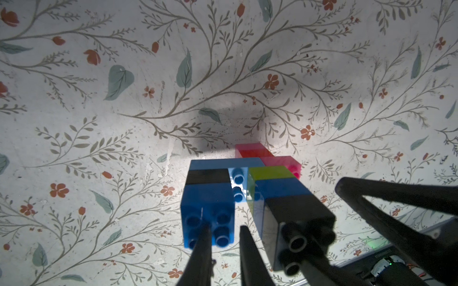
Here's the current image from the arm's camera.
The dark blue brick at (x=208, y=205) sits 2.2 cm from the gripper's fingertips.
